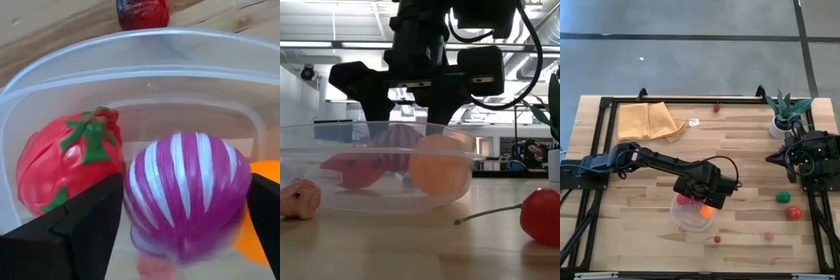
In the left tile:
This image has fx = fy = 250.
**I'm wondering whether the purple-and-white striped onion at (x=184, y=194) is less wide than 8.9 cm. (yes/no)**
yes

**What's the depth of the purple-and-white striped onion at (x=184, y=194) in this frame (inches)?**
3.3 in

